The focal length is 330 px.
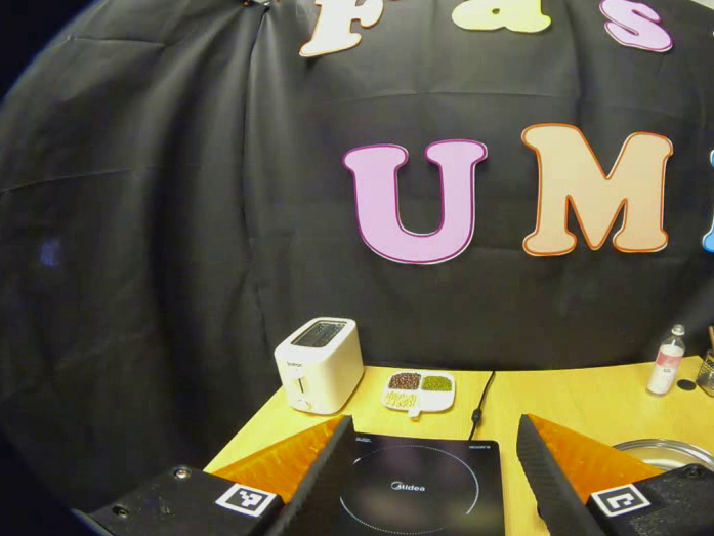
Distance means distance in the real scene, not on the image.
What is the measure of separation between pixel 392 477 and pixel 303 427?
0.249m

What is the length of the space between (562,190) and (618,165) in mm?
141

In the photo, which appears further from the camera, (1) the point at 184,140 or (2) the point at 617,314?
(1) the point at 184,140

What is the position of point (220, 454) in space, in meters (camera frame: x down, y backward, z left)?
(0.377, -0.479, 0.280)

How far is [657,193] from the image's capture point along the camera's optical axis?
0.441m

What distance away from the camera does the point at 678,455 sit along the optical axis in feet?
0.703

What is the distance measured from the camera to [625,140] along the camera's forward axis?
445 mm

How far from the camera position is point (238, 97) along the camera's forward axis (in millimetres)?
745

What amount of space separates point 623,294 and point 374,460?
2.073ft

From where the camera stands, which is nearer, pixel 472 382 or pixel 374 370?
pixel 472 382

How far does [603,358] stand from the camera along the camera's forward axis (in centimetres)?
58.4

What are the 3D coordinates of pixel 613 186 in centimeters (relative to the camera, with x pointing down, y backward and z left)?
(-19.4, -48.2, -49.2)

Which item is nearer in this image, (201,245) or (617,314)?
(617,314)

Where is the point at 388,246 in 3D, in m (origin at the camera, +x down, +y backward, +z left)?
(-0.053, -0.705, -0.068)

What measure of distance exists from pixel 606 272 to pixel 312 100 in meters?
0.804

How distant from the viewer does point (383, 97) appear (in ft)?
2.046

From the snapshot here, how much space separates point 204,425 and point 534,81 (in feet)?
3.953

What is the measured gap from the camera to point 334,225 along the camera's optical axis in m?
0.741

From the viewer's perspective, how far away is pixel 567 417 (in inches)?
18.99

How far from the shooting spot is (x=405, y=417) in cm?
58.4

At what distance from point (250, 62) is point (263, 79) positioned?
109 millimetres
